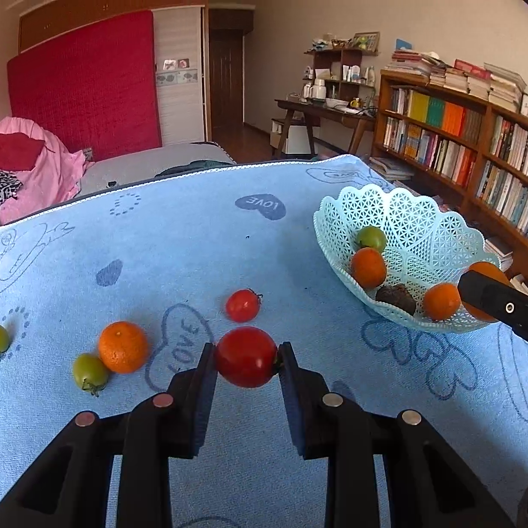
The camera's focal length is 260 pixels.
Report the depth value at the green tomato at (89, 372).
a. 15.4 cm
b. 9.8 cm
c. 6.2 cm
a
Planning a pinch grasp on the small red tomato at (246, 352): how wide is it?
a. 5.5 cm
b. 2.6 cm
b
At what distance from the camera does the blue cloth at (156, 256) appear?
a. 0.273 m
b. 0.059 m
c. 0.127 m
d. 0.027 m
a
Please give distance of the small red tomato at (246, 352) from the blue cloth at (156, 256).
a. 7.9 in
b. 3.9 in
a
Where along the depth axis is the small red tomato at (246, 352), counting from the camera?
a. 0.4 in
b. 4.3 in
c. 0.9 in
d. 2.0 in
b
